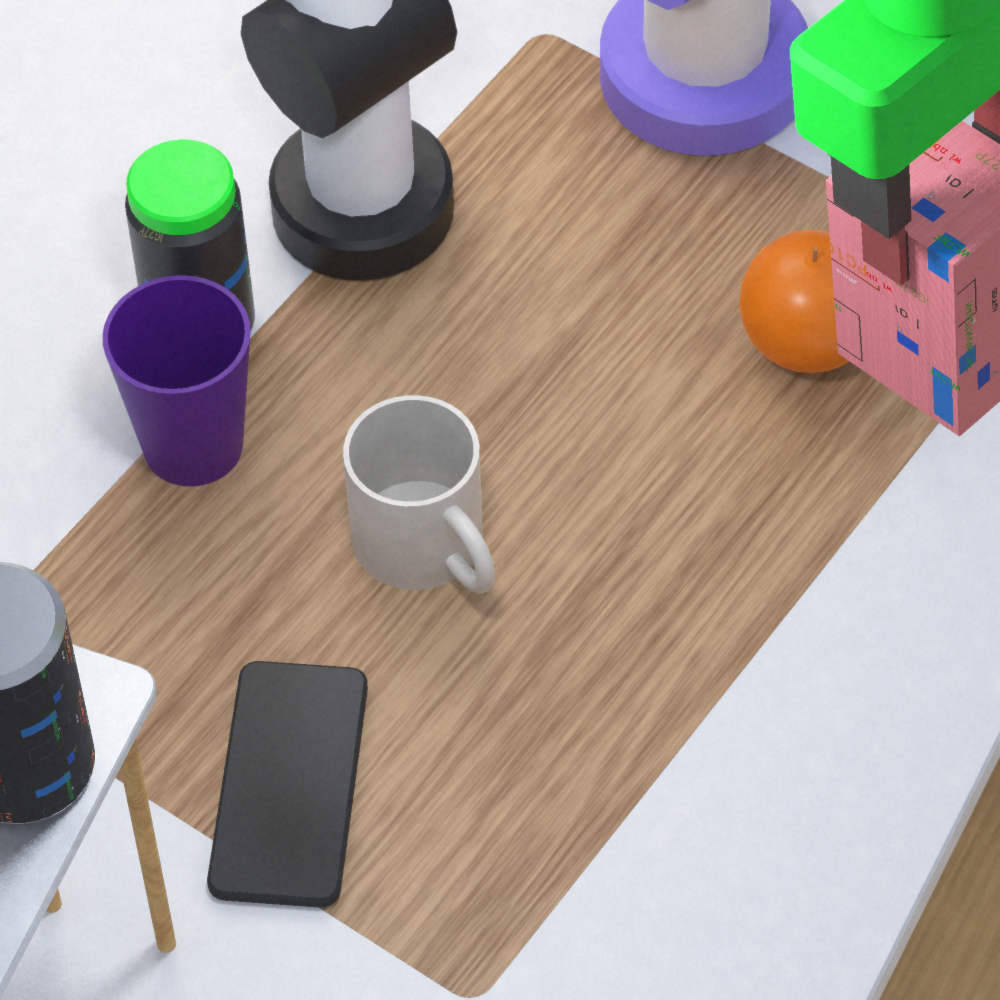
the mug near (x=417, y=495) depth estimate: 2.02m
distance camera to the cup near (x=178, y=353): 2.02m
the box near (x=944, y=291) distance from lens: 1.62m
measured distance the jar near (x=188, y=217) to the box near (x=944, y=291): 0.51m
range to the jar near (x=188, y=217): 1.97m
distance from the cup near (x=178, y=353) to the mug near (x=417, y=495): 0.15m
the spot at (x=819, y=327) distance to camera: 2.01m
